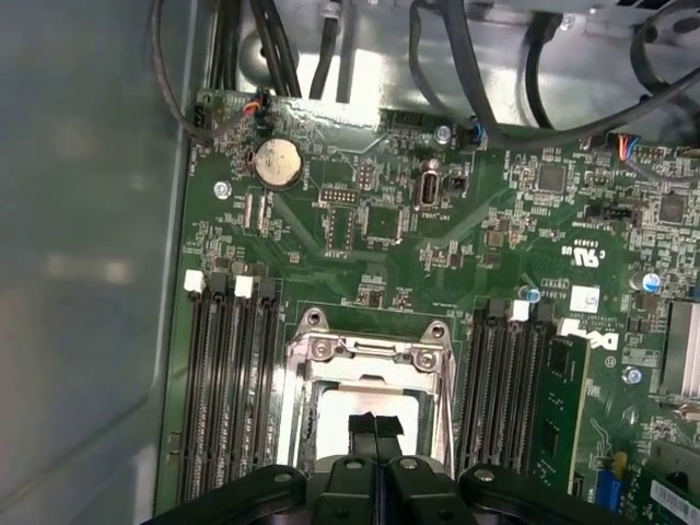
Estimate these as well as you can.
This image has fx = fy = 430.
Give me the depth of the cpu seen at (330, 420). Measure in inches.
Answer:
approx. 7.4 inches
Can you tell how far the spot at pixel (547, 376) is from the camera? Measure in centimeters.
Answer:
approx. 19.1 centimeters
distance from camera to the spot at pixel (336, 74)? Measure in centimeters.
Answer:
approx. 21.0 centimeters
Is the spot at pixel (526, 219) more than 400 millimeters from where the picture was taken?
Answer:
no
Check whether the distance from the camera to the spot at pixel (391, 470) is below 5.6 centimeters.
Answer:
no
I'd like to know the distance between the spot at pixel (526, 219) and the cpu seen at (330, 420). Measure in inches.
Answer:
approx. 5.0 inches
